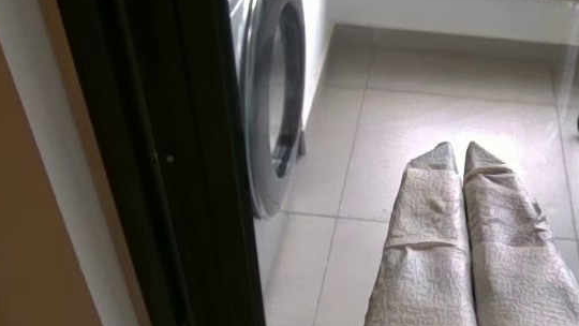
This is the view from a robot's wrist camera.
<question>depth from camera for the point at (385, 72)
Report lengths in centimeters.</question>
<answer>209 cm.</answer>
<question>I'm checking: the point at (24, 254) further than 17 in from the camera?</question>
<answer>Yep.</answer>
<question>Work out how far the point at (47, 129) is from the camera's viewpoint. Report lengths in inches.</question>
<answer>24 in.</answer>
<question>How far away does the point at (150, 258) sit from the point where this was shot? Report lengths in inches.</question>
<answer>32 in.</answer>
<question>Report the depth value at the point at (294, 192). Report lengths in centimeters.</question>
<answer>173 cm.</answer>
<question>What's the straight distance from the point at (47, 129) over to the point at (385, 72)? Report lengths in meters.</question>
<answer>1.57 m.</answer>
